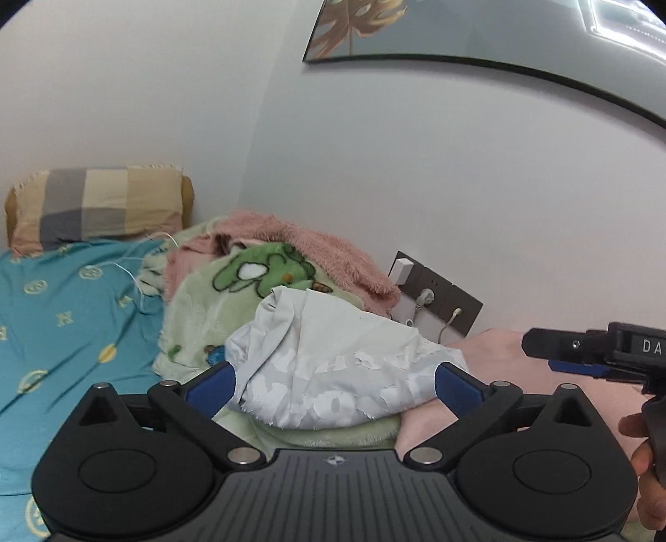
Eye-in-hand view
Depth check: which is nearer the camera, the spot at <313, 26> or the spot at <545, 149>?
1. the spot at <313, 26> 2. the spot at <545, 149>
2. the spot at <545, 149>
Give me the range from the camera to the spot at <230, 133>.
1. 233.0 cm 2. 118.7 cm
2. 118.7 cm
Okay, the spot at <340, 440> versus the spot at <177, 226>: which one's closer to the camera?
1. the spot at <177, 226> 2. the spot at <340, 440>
2. the spot at <340, 440>
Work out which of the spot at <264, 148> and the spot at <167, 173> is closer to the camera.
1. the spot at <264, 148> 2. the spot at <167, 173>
2. the spot at <167, 173>
